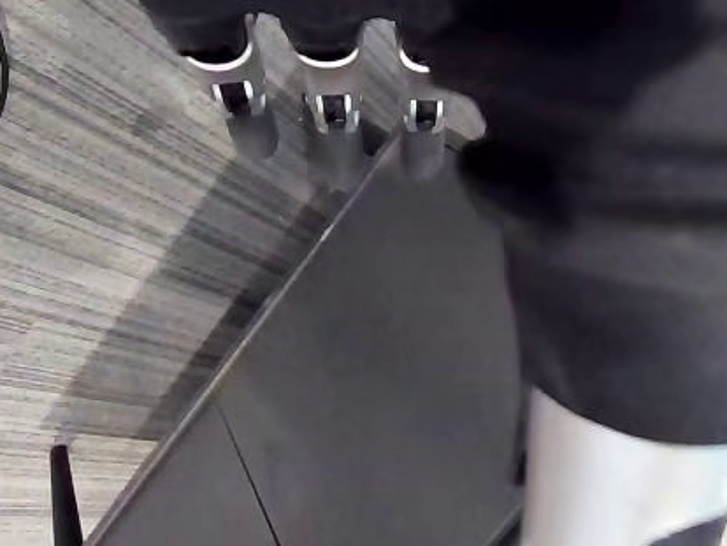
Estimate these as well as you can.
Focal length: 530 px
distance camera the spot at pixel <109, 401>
85.4 cm

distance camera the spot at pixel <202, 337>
86.7 cm

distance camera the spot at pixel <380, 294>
47.5 cm

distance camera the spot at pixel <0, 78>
54.3 cm

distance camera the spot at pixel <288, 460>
48.5 cm

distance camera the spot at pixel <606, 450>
7.6 cm

